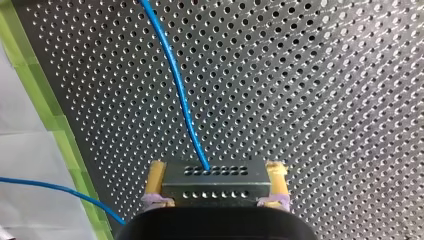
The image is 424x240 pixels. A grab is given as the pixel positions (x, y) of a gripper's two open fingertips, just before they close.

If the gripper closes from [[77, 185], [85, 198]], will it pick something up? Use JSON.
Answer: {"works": true}

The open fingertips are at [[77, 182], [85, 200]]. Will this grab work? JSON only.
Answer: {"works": true}

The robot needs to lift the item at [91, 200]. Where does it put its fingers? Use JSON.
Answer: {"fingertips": [[79, 199], [86, 184]]}

